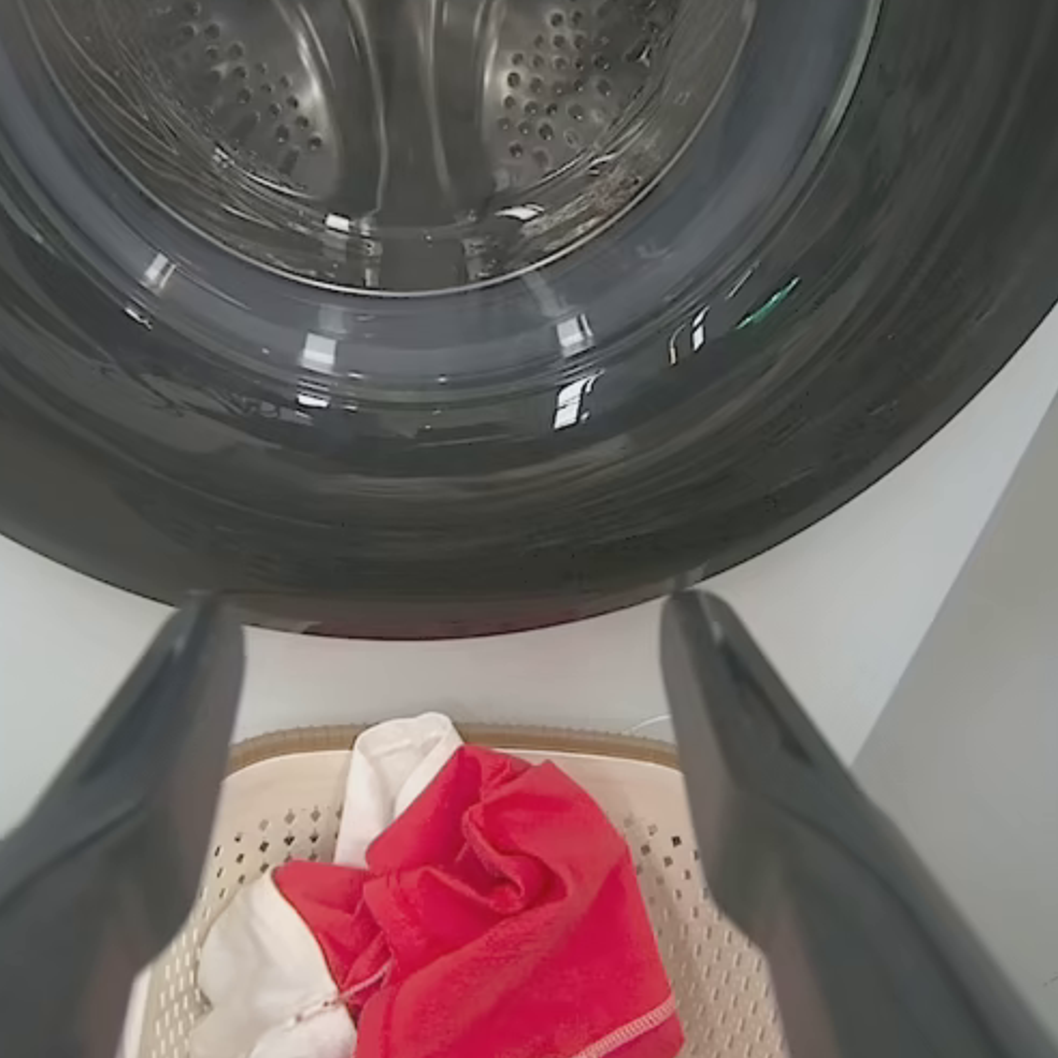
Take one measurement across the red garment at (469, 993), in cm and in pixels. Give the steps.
Real span ≈ 15.0 cm
Edge pixels: (345, 993), (672, 993)
Apparent span = 672 - 345 = 327 px
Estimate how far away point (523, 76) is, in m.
0.397
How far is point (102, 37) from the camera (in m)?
0.375
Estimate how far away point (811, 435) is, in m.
0.421
